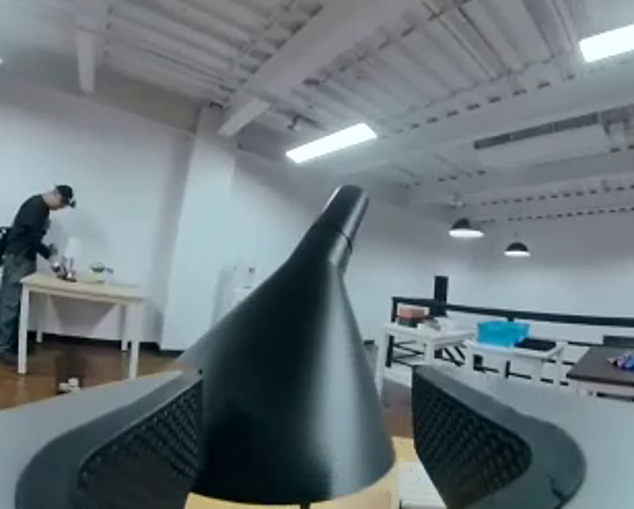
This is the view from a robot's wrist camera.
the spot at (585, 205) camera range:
420 cm
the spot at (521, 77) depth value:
214 cm
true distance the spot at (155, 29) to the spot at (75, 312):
282 cm
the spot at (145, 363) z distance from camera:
275 cm
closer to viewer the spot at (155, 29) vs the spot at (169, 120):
the spot at (155, 29)
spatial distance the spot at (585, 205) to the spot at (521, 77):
348 cm
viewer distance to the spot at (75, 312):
272 cm
